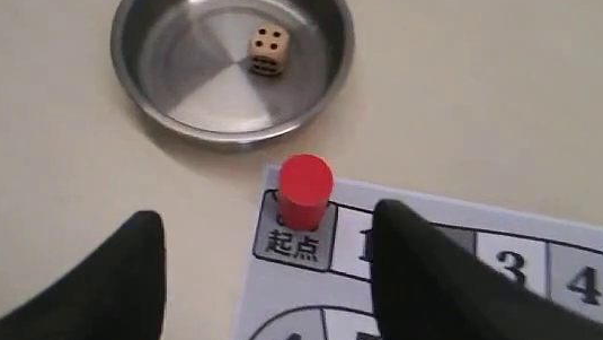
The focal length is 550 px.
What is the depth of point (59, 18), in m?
0.469
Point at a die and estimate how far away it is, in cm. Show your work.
Pixel: (271, 40)
Edge pixels: (269, 24), (269, 75)
Size in pixels = 75 - 24 = 51 px
Real size ≈ 3.9 cm
Distance from the camera = focal length * real size / size in pixels = 550 * 3.9 / 51 = 42.1 cm
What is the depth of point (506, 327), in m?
0.068
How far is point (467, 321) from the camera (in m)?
0.071
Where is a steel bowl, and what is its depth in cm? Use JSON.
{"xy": [187, 19], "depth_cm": 46.4}
